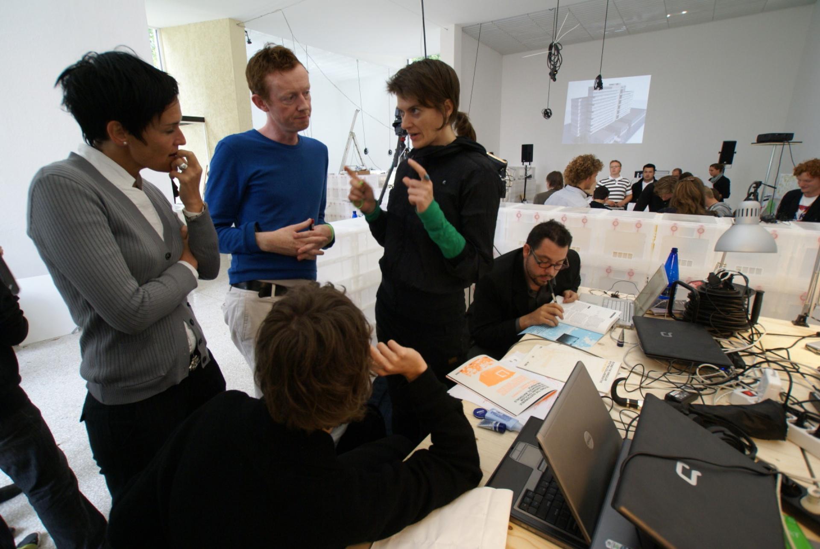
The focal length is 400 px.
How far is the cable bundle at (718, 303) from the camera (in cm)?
154.1
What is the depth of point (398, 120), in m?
1.80
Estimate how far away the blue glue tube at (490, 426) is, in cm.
102.2
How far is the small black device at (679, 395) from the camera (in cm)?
113.8
